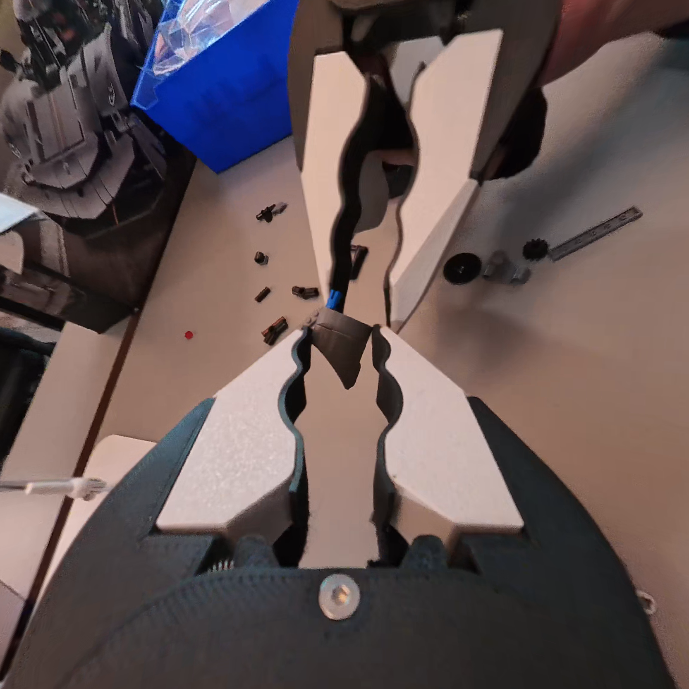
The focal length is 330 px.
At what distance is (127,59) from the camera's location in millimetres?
395

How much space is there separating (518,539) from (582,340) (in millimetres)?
162

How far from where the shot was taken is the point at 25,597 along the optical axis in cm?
30.1

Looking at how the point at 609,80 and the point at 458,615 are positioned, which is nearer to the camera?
the point at 458,615

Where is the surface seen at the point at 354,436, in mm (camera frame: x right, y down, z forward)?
(7, 62, 218)

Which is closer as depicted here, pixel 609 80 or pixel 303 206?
pixel 609 80

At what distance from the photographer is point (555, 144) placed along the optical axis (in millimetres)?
238

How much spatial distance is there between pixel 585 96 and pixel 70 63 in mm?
461

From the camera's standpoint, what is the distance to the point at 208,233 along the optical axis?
393 millimetres

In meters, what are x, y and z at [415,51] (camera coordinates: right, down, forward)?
(0.028, -0.115, 0.140)

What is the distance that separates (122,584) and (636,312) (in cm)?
23.3

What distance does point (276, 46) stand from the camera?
1.015 ft

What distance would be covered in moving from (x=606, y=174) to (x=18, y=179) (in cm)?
46.7

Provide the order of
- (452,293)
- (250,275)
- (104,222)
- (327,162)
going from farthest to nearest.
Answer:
(104,222) > (250,275) > (452,293) > (327,162)

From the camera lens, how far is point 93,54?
1.194 feet

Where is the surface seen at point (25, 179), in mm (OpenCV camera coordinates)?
(-292, -149, 313)

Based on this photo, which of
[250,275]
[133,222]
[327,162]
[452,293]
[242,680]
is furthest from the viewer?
[133,222]

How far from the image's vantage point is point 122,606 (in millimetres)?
49

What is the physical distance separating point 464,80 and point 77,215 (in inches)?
15.43

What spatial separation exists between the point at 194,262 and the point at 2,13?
241mm

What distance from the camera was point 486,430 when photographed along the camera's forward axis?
82 millimetres

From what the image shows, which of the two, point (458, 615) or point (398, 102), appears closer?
point (458, 615)

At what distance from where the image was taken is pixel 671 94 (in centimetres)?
21.5
